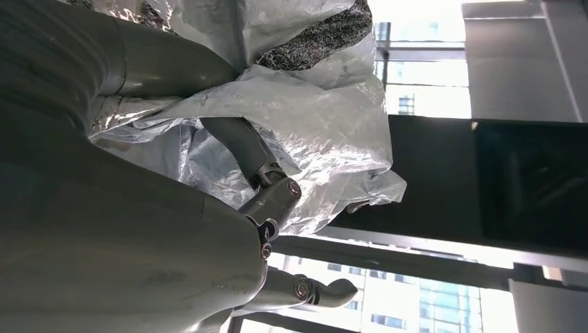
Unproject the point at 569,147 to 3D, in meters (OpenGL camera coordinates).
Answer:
(0.275, 0.023, -0.296)

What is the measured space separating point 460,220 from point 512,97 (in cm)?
311.4

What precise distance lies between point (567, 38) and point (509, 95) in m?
0.954

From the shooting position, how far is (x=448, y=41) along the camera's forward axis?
10.882 ft

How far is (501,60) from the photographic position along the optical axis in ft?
9.733

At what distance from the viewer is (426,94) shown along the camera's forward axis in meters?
3.232

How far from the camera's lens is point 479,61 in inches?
119.09

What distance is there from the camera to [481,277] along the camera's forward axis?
2.108 metres

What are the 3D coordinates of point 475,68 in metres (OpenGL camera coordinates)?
(1.823, 1.026, -2.980)

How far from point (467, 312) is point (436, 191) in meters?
2.269

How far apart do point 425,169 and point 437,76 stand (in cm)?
348.2

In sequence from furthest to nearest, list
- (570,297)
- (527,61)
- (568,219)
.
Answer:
(527,61) → (570,297) → (568,219)

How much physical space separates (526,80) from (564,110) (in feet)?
1.432

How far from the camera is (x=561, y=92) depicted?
2.608 metres

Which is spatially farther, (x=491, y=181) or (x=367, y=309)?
(x=367, y=309)

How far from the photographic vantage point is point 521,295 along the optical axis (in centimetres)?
184.4

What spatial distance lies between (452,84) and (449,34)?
2.159ft

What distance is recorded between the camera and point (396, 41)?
134.74 inches

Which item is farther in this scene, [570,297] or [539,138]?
[570,297]

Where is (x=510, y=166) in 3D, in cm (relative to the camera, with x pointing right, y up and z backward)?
(21.8, 0.4, -29.7)

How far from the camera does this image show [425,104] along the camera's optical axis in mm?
3160

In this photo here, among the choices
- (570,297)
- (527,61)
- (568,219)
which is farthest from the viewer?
(527,61)

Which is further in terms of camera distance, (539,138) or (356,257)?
(356,257)
